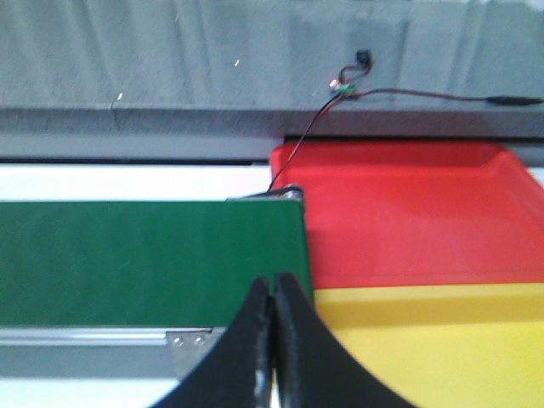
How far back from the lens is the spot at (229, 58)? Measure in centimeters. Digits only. 67.8
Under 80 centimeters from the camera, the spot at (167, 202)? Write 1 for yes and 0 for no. 1
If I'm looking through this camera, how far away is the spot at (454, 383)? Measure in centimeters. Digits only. 34.4
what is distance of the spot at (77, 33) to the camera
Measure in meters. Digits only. 0.762
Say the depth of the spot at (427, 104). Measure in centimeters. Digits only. 54.8
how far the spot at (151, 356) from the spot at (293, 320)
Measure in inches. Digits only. 12.5
